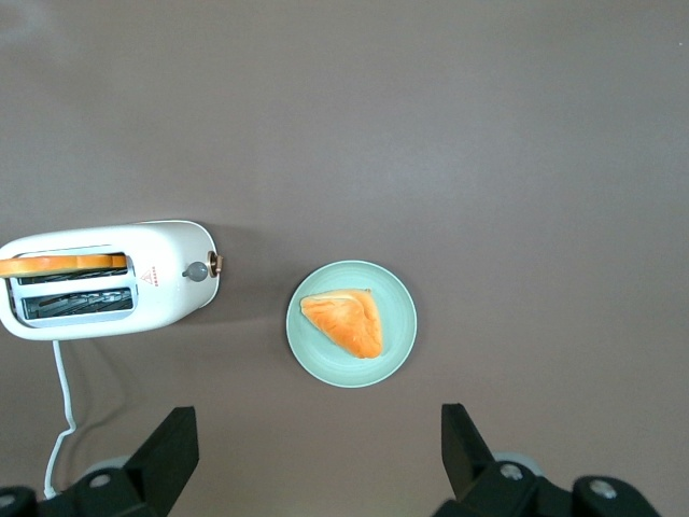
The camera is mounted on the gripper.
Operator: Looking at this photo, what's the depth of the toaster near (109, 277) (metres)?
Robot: 0.487 m from the camera.
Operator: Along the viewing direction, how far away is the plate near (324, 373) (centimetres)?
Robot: The plate near (324, 373) sits about 65.0 cm away.
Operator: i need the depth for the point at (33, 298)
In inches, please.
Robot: 19.6 in from the camera.
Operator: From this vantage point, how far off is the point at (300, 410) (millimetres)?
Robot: That's 670 mm.
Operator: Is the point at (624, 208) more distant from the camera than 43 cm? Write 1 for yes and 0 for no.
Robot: 1
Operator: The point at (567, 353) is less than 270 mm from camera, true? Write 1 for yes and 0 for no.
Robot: 0
